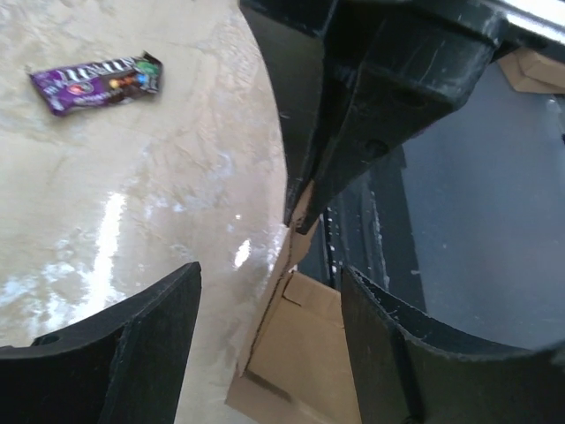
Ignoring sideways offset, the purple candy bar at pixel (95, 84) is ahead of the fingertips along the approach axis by 239 mm.
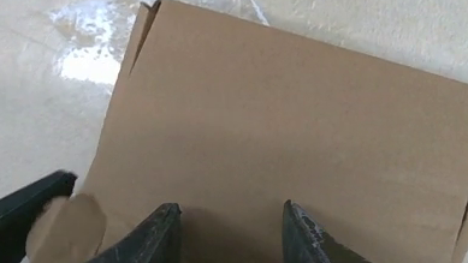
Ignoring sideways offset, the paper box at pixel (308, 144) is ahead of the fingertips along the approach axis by 23 mm.
